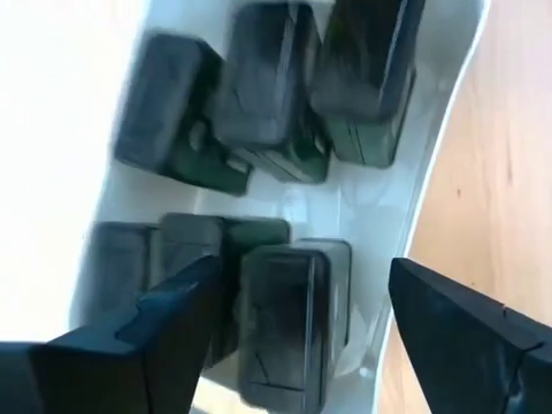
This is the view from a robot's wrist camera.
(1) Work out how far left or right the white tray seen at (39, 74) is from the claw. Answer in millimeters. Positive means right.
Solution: -189
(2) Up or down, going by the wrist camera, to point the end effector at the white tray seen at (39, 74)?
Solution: up
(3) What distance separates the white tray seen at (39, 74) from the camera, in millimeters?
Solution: 283
